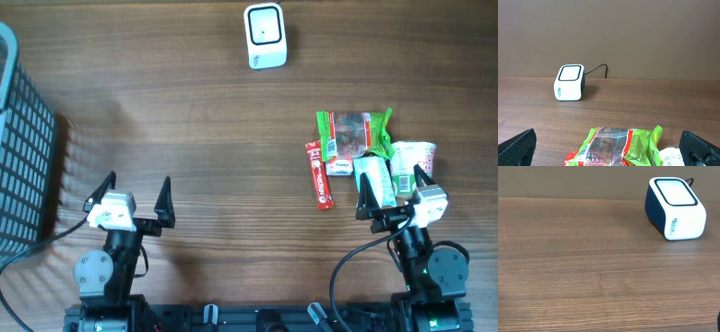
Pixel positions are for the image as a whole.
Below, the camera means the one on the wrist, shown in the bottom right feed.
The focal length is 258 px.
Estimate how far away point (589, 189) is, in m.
0.625
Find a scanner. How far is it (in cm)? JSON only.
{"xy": [676, 208], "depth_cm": 47.6}
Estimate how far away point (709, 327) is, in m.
0.319
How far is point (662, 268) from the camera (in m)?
0.417
